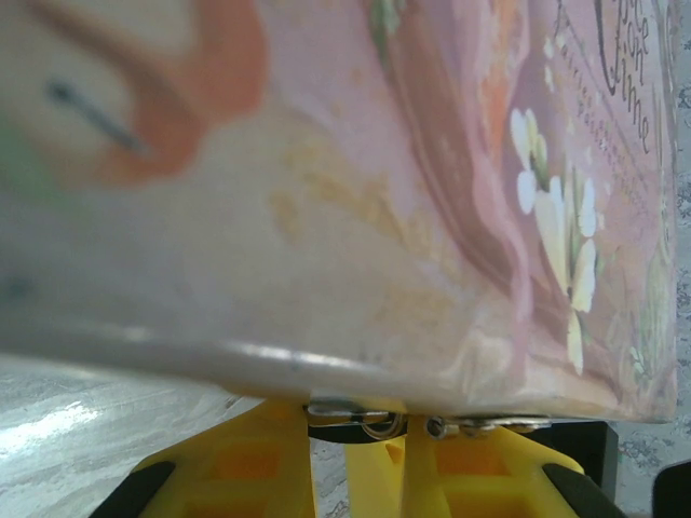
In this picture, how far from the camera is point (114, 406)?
It's roughly 13.0 cm from the lens.
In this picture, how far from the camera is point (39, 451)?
It's roughly 11.4 cm from the lens.
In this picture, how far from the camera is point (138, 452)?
It's roughly 13.8 cm from the lens.
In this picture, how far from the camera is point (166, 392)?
It's roughly 14.4 cm from the lens.
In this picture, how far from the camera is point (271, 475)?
It's roughly 6.1 cm from the lens.
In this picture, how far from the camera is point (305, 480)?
It's roughly 5.9 cm from the lens.
